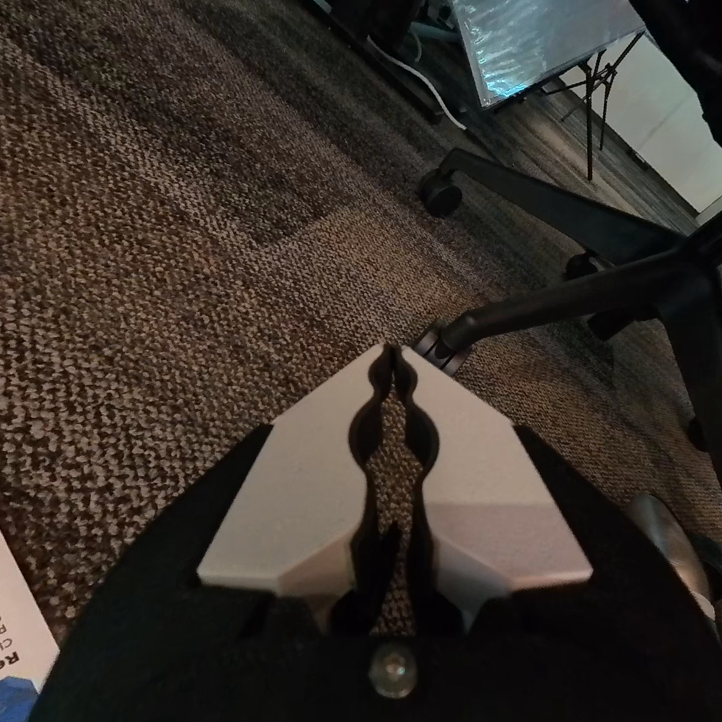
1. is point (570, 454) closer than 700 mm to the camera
yes
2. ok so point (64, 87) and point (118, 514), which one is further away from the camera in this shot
From the camera's viewpoint, the farther of point (64, 87) and point (118, 514) is point (64, 87).
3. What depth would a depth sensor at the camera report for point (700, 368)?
Relative to the camera, point (700, 368) sits at a depth of 433 mm.
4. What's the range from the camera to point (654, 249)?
The distance from the camera to point (654, 249) is 487 mm.
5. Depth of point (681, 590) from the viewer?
The picture puts point (681, 590) at a depth of 56 mm.
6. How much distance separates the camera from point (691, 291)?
In camera coordinates, point (691, 291) has a depth of 446 mm.
